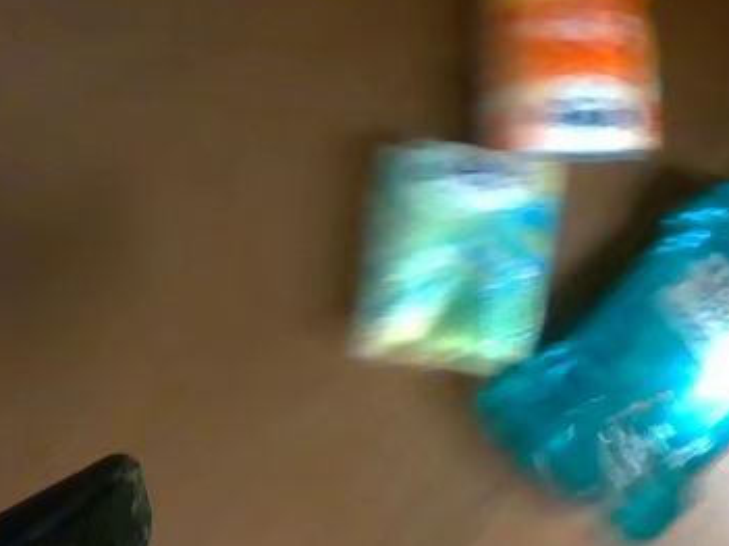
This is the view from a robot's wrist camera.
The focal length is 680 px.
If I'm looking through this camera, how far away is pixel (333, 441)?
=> 245 millimetres.
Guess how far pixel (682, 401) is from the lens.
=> 213 millimetres.
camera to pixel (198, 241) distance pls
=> 243 millimetres.
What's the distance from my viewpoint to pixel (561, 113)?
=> 227 millimetres.
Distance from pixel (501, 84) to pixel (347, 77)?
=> 55 millimetres.
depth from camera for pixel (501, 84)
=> 235 millimetres.
